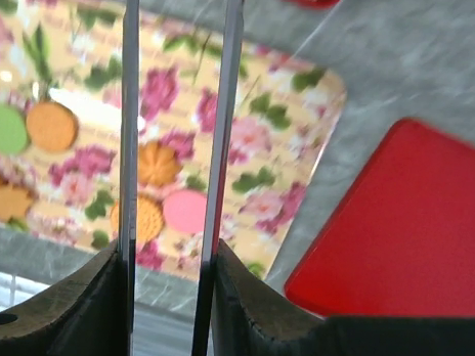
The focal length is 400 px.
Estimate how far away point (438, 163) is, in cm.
32.7
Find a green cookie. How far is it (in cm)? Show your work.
Position in the image: (3, 129)
Edges: (4, 104), (4, 152)
Apparent size = 152 - 104 = 48 px
Real size ≈ 4.2 cm
Depth = focal length × real size / apparent size = 400 × 4.2 / 48 = 35.0 cm
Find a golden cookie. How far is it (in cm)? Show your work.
Position in the image: (50, 122)
Edges: (27, 126), (77, 126)
Apparent size = 77 - 27 = 50 px
Real size ≈ 4.3 cm
Depth = focal length × real size / apparent size = 400 × 4.3 / 50 = 34.4 cm
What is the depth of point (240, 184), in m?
0.349
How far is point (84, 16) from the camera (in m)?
0.302
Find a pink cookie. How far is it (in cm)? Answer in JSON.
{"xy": [185, 206], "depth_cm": 35.5}
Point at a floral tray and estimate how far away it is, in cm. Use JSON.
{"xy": [33, 35], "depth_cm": 31.2}
